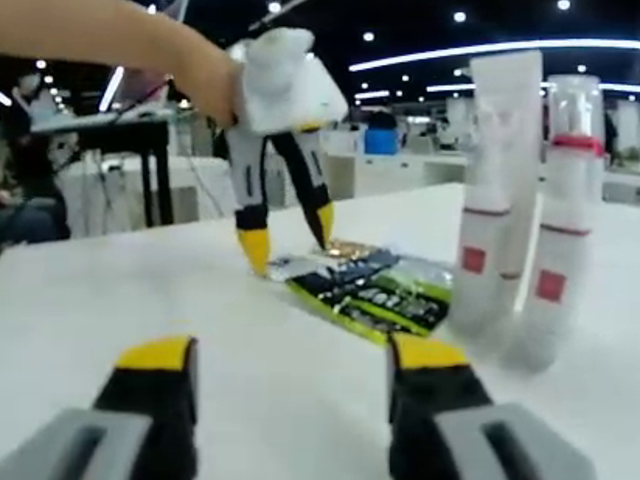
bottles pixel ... (x=547, y=238)
